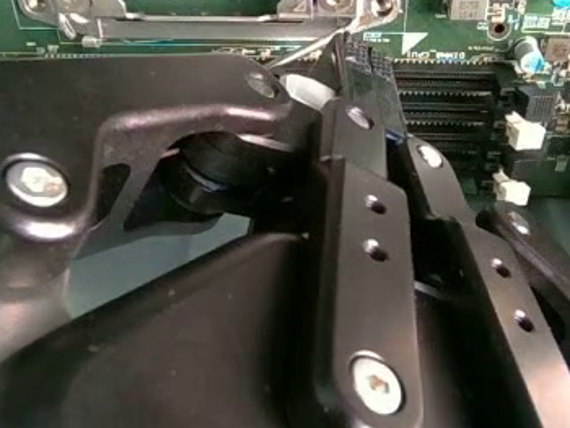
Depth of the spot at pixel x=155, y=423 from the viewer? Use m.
0.061
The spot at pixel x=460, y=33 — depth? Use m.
0.177
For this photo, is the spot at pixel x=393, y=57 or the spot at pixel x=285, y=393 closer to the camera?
spot at pixel x=285, y=393
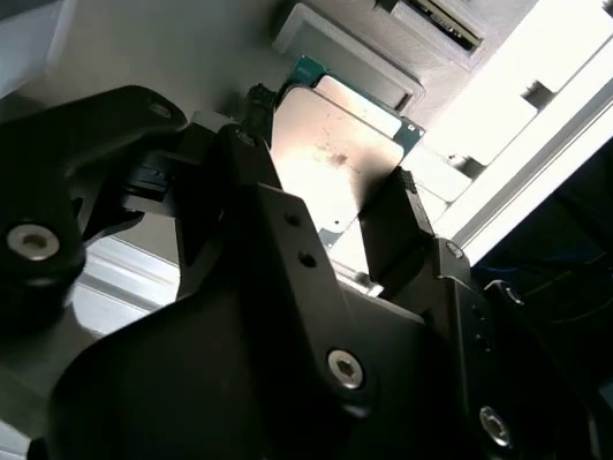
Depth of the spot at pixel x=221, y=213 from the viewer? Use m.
0.100
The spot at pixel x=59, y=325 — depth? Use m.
0.066
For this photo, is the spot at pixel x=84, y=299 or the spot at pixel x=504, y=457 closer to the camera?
spot at pixel x=504, y=457
